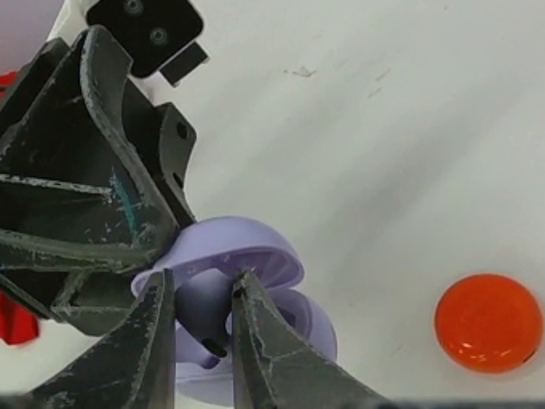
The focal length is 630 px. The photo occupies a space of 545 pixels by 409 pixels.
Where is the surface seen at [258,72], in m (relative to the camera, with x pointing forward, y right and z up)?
(0.509, -0.012, 0.107)

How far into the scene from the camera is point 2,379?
45.7 centimetres

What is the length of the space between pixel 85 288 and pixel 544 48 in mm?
322

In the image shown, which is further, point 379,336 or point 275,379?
point 379,336

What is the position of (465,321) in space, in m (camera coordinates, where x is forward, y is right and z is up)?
(0.312, 0.093, -0.057)

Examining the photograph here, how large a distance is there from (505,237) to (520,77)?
0.109 metres

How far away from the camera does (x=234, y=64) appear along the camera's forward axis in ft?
1.733

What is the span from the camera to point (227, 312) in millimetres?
148

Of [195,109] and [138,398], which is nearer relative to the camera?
[138,398]

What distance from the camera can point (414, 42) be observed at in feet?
1.465

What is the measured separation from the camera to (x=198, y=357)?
15.3 centimetres

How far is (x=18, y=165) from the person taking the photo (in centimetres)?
20.0

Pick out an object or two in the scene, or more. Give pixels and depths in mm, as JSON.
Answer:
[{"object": "red round disc", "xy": [489, 321], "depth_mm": 307}]

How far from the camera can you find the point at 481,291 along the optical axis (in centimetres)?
31.7

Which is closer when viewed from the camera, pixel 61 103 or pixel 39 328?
pixel 61 103

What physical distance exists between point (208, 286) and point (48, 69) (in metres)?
0.131

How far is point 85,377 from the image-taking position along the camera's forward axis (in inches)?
3.23

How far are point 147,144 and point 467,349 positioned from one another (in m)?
0.180
